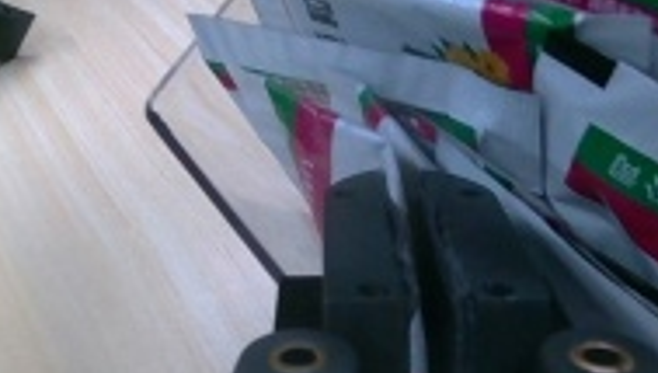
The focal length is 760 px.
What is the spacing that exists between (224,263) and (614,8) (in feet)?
0.489

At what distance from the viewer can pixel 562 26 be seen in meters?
0.099

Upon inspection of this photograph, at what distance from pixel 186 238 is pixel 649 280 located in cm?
16.3

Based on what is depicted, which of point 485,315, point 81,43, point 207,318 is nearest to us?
point 485,315

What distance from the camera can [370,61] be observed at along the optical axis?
11.1 cm

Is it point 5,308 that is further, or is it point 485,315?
point 5,308

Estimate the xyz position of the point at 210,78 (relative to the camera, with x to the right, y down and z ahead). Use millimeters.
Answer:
(-44, -40, 281)

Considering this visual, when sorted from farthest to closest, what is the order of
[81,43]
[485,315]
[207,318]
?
1. [81,43]
2. [207,318]
3. [485,315]

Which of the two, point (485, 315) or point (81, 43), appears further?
point (81, 43)

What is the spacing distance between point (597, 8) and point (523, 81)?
18 millimetres

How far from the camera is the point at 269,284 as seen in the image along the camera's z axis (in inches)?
8.43

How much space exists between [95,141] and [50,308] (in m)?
0.069

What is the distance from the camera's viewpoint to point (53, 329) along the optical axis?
215 millimetres

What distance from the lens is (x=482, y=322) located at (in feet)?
0.241

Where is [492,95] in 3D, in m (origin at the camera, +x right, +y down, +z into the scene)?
(0.021, -0.011, 0.095)

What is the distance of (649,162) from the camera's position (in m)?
0.098

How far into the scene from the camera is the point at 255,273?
0.713 ft

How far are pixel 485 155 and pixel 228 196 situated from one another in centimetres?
14.9

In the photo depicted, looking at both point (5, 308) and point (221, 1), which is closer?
point (5, 308)

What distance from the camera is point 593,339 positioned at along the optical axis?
7.0 cm

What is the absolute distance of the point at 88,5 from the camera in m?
0.328

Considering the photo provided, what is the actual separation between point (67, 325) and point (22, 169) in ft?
0.240

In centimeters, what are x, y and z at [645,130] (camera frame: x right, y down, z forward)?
(4.0, -0.7, 9.6)
